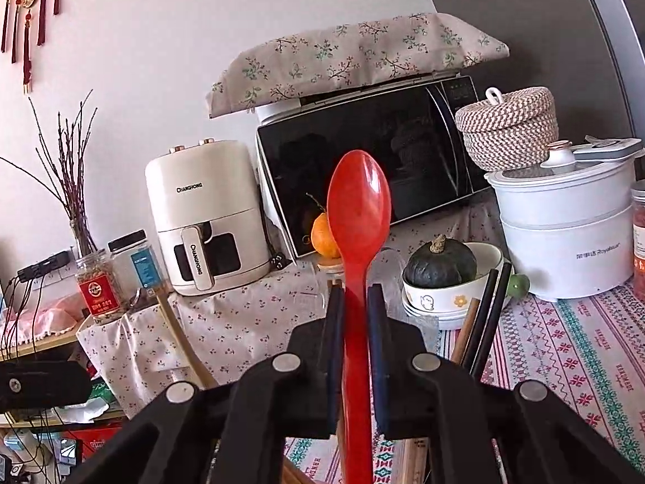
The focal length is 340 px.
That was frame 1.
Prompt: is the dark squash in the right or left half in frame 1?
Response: right

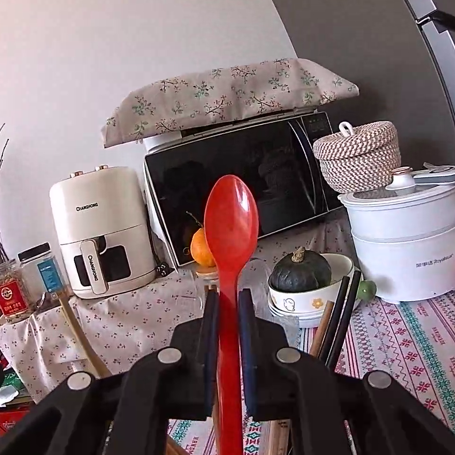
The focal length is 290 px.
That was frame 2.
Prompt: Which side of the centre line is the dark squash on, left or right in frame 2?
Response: right

